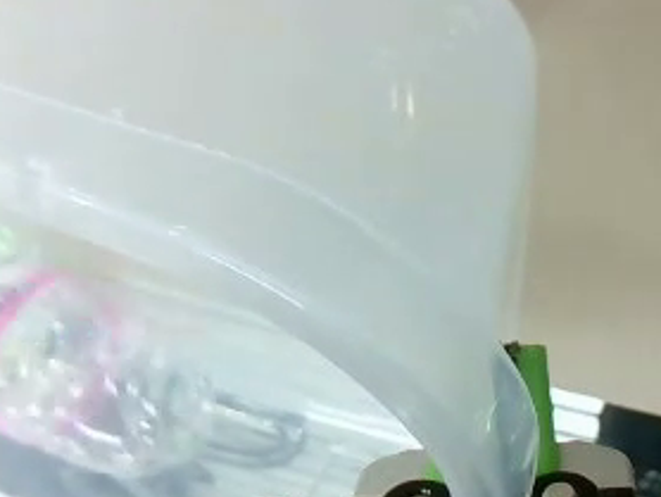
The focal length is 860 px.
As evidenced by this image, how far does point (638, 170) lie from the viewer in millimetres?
316

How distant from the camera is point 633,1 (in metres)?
0.276

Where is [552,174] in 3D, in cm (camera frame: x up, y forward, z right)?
(2.9, 33.2, 8.7)

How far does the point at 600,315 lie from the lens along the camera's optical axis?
1.203ft

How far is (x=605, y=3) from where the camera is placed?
28.1 cm

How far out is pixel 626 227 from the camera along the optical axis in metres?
0.333

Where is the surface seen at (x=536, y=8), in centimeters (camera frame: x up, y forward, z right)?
(8.5, 29.2, 7.2)

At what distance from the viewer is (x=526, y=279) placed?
37.1 cm

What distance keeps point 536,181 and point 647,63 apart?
0.232 feet

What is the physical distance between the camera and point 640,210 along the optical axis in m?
0.326

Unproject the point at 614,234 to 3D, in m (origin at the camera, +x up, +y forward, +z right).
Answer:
(0.005, 0.337, 0.115)

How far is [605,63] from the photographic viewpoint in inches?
11.59

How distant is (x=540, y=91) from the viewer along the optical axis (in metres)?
0.311
